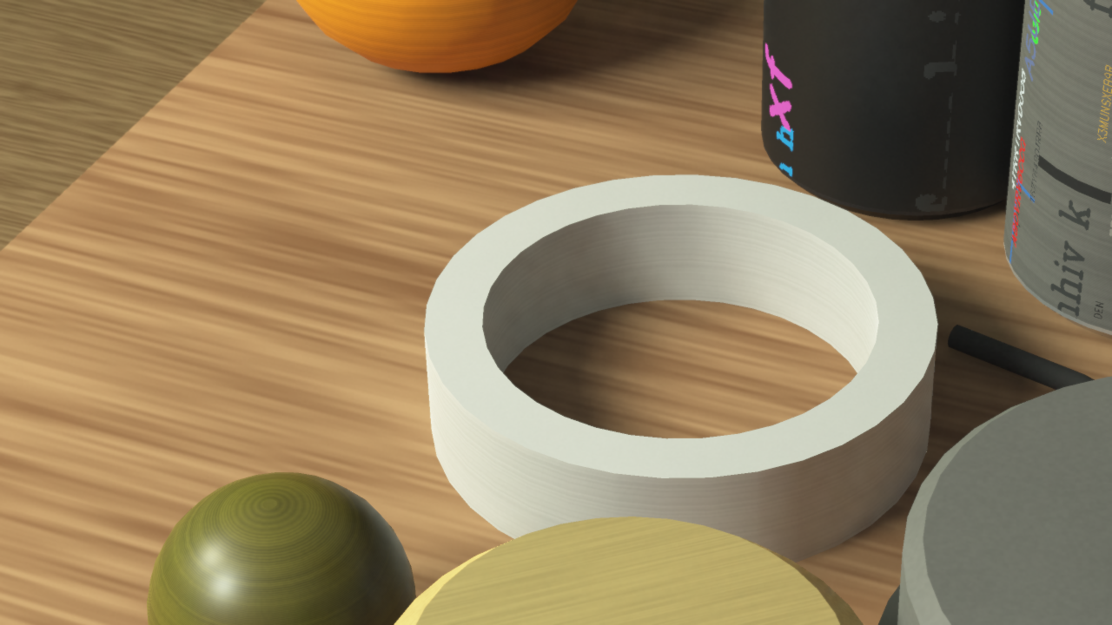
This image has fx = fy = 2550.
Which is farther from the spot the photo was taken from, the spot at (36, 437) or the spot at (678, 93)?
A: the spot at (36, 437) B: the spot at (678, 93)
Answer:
B: the spot at (678, 93)
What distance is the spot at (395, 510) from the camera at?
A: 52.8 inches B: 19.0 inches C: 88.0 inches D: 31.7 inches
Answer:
B: 19.0 inches
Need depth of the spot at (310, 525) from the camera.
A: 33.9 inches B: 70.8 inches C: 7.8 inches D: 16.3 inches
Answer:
D: 16.3 inches
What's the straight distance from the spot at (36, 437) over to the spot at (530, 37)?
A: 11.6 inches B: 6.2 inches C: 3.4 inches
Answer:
B: 6.2 inches
